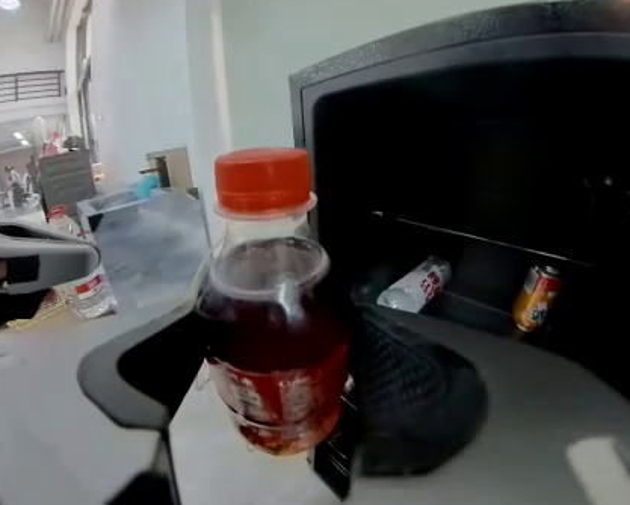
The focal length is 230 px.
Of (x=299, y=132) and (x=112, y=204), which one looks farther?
(x=112, y=204)

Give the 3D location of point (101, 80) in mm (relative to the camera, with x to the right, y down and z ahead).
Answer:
(-2156, -1630, 1255)

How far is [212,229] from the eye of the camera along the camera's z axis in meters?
1.108

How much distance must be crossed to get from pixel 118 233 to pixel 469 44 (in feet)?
3.442

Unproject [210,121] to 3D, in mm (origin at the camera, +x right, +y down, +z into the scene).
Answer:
(-507, -630, 917)

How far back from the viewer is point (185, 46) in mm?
659

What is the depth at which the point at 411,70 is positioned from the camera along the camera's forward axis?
0.410 ft

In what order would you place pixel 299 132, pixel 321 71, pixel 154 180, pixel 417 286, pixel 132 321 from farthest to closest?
pixel 154 180, pixel 417 286, pixel 299 132, pixel 321 71, pixel 132 321

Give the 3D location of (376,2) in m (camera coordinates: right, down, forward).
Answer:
(0.255, -0.792, 0.472)

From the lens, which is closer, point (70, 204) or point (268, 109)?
point (268, 109)

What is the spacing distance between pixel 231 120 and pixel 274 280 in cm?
120.3

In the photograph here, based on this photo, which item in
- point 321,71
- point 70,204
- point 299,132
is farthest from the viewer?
point 70,204

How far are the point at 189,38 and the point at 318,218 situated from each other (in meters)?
1.158

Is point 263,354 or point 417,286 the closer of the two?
point 263,354

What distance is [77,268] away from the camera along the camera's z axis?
4.91 inches

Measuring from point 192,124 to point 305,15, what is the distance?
0.701m

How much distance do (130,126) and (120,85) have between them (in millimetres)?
425

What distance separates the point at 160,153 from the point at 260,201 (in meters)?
1.358

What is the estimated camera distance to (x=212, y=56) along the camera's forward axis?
78.6 cm

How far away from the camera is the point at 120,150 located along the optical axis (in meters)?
1.443

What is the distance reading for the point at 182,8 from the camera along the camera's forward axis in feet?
1.834

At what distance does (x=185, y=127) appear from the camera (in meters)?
0.881

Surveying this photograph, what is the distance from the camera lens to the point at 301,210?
0.088 meters
